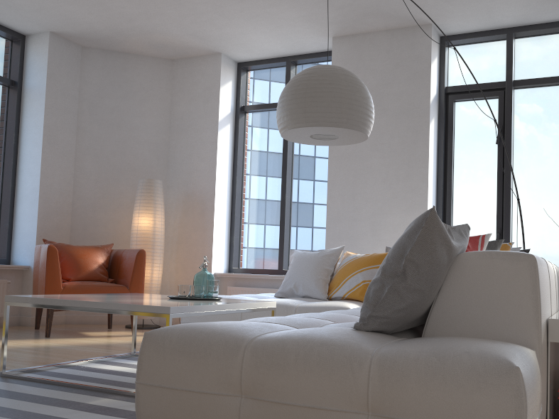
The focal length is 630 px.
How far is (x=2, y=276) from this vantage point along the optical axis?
614 cm

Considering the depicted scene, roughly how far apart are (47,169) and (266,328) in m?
4.96

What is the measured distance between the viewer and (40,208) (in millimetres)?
6380

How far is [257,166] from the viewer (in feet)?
23.4

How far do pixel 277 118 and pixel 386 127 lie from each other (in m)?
2.42

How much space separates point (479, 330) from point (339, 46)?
468 centimetres

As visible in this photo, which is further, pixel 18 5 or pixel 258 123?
pixel 258 123

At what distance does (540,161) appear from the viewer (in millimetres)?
5802

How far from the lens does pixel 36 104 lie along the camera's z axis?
257 inches

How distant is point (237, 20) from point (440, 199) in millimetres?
2577

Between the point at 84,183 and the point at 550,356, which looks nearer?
the point at 550,356

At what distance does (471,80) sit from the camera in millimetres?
6167

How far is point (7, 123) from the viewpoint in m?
6.60

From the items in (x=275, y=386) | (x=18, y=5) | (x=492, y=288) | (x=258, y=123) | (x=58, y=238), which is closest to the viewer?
(x=275, y=386)

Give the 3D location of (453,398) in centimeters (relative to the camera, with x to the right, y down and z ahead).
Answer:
(46, 50, 164)

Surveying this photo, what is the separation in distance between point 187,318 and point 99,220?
2668 millimetres

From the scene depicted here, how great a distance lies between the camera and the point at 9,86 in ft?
21.7

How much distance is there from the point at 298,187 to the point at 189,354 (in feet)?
16.2

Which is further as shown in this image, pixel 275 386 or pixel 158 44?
pixel 158 44

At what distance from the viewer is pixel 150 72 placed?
7154 millimetres

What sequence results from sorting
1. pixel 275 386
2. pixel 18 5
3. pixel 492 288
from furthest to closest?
pixel 18 5 > pixel 492 288 > pixel 275 386

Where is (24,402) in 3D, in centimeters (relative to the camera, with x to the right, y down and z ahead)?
(-112, 85, 275)

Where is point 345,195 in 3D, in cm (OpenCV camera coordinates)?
(64, -13, 612)
